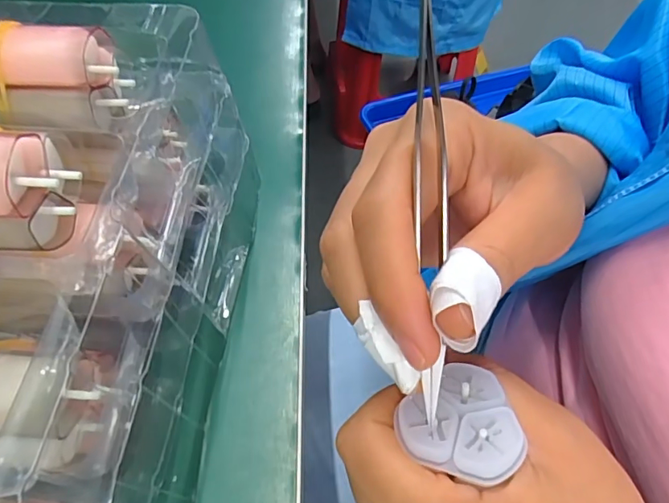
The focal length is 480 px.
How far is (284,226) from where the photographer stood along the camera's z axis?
0.817ft

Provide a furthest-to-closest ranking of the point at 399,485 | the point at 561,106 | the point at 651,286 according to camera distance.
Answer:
the point at 561,106 > the point at 651,286 > the point at 399,485

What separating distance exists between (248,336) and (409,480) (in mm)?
105

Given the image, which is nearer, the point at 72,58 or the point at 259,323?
the point at 72,58

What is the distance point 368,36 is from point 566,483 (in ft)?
3.30

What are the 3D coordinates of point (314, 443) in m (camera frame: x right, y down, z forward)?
(-0.013, 0.130, 0.331)

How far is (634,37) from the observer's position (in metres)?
0.26

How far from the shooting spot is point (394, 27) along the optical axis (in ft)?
3.23

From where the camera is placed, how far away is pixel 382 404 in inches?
6.08

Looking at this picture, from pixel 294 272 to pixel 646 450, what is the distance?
0.16m

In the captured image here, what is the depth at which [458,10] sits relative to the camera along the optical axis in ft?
3.26

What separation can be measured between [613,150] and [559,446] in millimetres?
142

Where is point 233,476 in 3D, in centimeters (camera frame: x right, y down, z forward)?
(-3.8, 8.5, 18.5)

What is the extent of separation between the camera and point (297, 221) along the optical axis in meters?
0.25

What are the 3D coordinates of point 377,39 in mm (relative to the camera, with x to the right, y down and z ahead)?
(91, -444, 1008)

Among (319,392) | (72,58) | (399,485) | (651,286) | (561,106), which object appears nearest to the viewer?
(399,485)

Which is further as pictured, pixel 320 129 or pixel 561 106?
pixel 320 129

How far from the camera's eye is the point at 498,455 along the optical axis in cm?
13.4

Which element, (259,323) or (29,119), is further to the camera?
(259,323)

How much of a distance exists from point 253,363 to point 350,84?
1.07 meters

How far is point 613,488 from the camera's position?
14.0cm

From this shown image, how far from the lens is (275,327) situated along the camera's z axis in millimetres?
218

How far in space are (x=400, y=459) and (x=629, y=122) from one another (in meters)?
0.20
